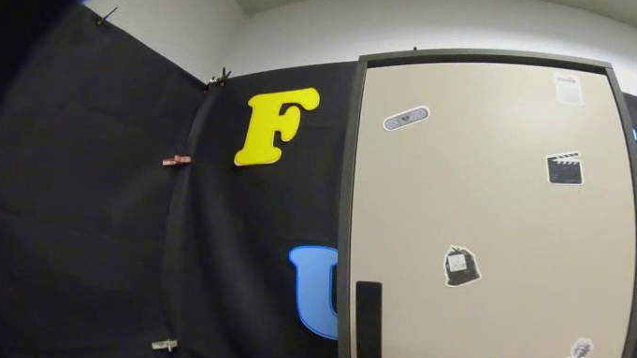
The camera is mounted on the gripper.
Distance, the shoe cabinet at (494, 276) to the dark vertical handle at (368, 331)?
A: 350 millimetres
B: 160 millimetres

B

From the viewpoint of this shot, is the dark vertical handle at (368, 331) under 150 millimetres away?
A: Yes
B: No

B

Are the camera and the shoe cabinet at (494, 276) separated by more than 400 millimetres?
A: Yes
B: No

B

how far behind the spot at (371, 212), depth-wise, is the spot at (332, 100)?
A: 673 millimetres
B: 376 millimetres

A

Which of these two is further from the camera: the spot at (253, 311), the spot at (623, 309)?
A: the spot at (623, 309)
B: the spot at (253, 311)

B

